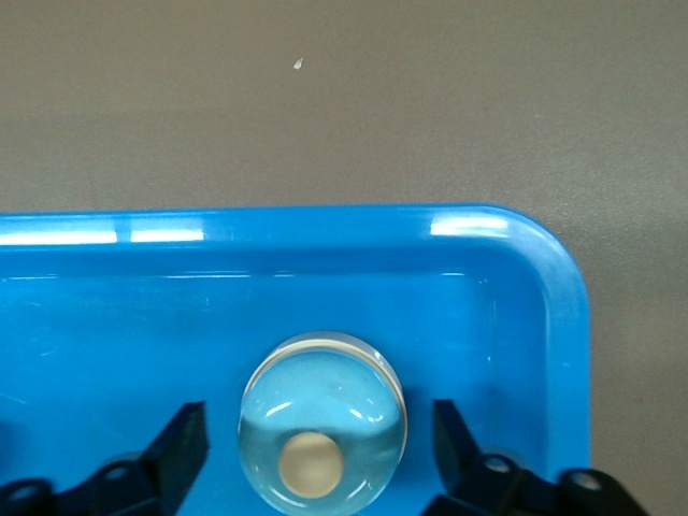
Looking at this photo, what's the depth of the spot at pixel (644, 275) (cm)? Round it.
16 cm.
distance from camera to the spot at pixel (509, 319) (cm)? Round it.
15 cm.
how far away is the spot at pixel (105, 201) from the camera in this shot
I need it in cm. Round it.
18 cm.
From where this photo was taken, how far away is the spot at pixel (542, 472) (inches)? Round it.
5 in.
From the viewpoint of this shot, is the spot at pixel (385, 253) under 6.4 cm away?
No.
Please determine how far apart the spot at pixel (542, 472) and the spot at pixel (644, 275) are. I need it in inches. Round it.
3 in.
